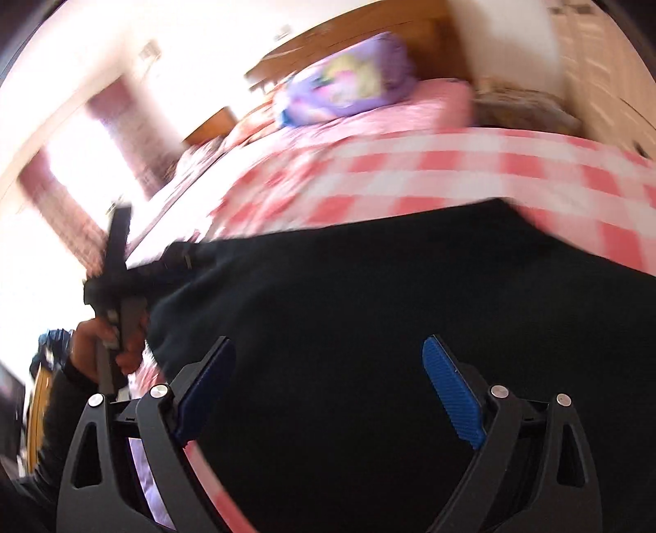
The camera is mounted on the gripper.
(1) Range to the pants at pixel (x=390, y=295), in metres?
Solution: Maybe 0.215 m.
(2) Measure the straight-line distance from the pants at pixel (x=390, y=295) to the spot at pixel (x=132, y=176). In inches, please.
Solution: Approximately 176.3 in.
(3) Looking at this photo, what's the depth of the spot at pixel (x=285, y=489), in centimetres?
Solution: Maybe 14.5 cm.
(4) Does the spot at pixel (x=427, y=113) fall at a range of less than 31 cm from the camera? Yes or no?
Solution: No.
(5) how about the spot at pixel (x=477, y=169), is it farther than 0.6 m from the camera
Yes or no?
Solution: No.
